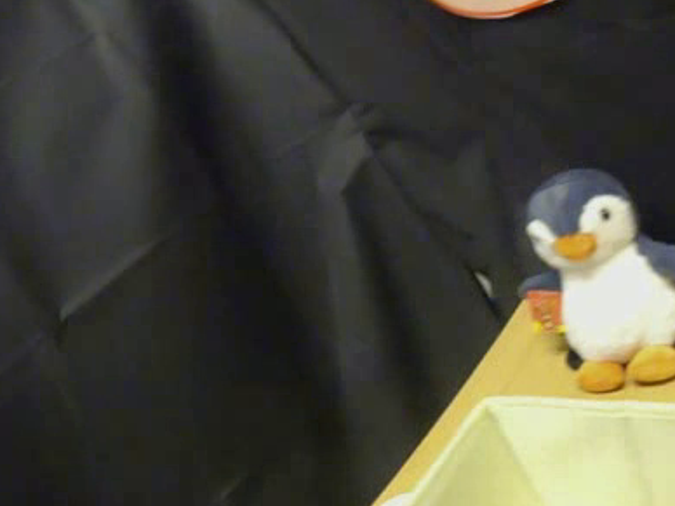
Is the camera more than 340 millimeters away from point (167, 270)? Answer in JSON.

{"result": true}

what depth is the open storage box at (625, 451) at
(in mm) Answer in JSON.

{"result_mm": 263}

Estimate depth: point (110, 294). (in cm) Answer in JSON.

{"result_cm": 75.4}

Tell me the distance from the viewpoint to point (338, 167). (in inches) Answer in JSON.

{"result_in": 36.4}

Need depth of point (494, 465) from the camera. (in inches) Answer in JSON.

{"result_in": 12.5}

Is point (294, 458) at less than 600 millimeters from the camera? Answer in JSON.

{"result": false}

